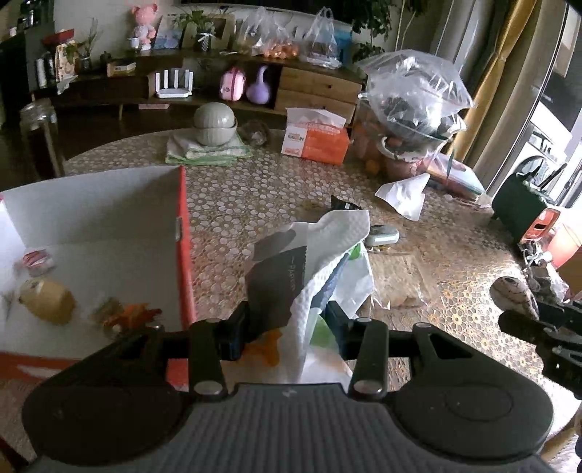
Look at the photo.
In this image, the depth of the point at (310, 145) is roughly 524 mm.
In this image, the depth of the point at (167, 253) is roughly 324 mm.
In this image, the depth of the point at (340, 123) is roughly 520 mm.
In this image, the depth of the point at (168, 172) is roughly 280 mm.
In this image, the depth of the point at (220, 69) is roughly 1584 mm.
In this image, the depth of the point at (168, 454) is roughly 36 mm.
